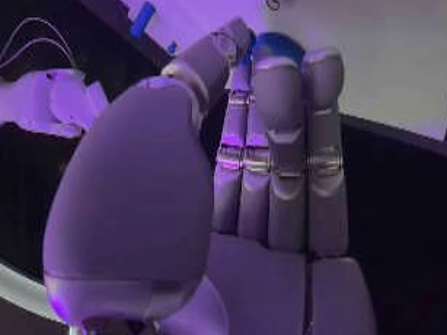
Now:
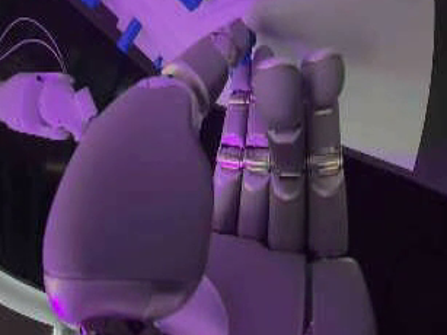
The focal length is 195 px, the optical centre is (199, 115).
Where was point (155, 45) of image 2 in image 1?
[169, 30]
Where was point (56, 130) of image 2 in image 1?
[68, 127]
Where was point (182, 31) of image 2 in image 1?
[200, 8]
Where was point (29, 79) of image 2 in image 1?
[39, 78]
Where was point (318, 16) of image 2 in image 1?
out of view
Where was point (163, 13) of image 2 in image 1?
out of view
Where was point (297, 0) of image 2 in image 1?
out of view
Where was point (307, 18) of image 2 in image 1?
out of view
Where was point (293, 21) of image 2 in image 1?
out of view
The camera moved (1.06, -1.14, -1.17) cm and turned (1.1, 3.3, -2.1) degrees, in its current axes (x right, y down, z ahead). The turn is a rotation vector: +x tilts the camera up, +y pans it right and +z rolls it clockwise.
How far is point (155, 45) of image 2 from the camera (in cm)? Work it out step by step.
Match in image 1: (169, 30)
Lens distortion: too large to triangulate
Depth by eye: about 27.5 cm
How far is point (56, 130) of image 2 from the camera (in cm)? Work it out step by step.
Match in image 1: (68, 127)
Lens distortion: too large to triangulate
Depth by eye: about 32.3 cm
